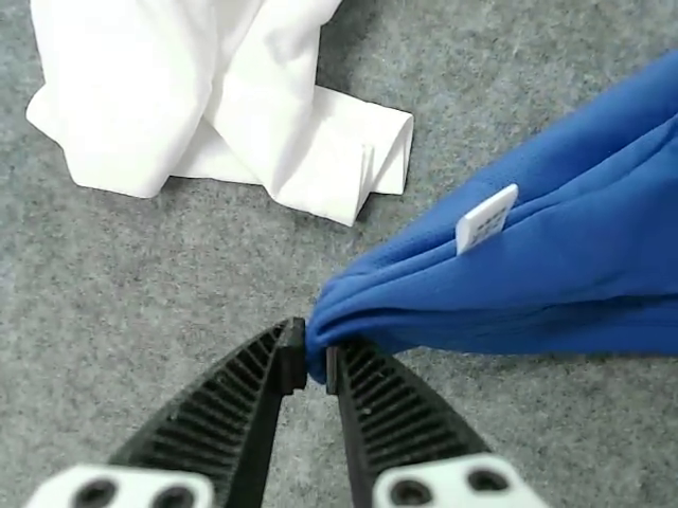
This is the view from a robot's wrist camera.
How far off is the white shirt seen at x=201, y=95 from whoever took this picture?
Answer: about 16.0 cm
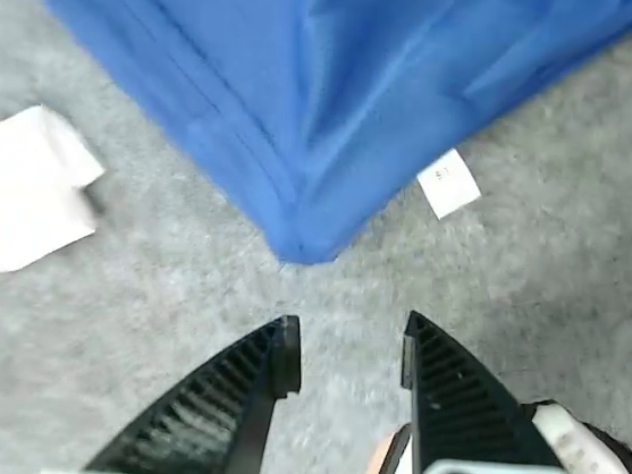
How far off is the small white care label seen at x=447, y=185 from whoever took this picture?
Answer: about 18.1 cm
